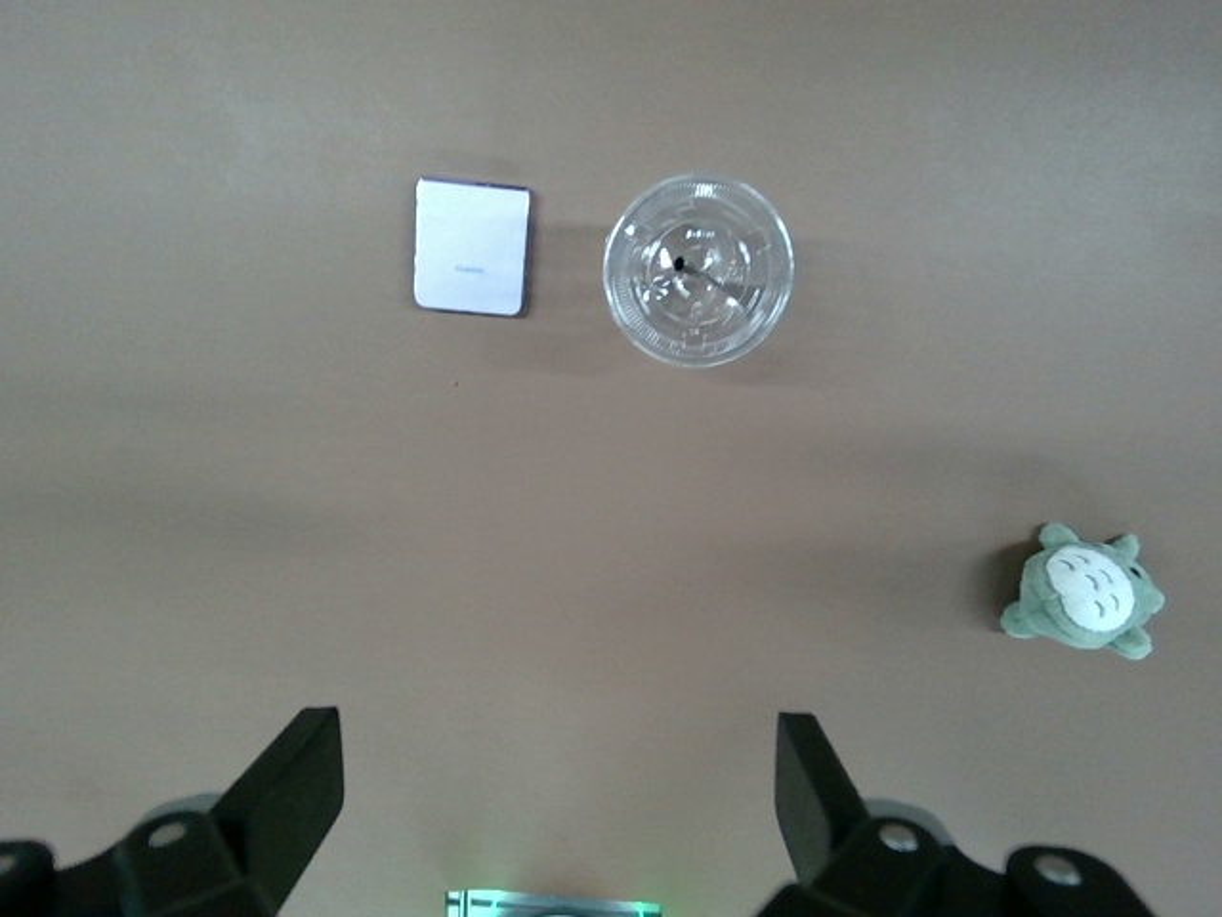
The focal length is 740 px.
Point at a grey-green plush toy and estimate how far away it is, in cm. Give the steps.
Location: (1089, 597)
Edges: (1023, 576), (1163, 603)
Apparent size = sqrt((1163 - 1023)^2 + (603 - 576)^2) = 143 px
True size: about 10.8 cm
Distance from the camera = focal length * true size / apparent size = 740 * 10.8 / 143 = 55.9 cm
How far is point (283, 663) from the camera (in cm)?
60.6
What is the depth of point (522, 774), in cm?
63.2
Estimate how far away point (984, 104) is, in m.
0.489
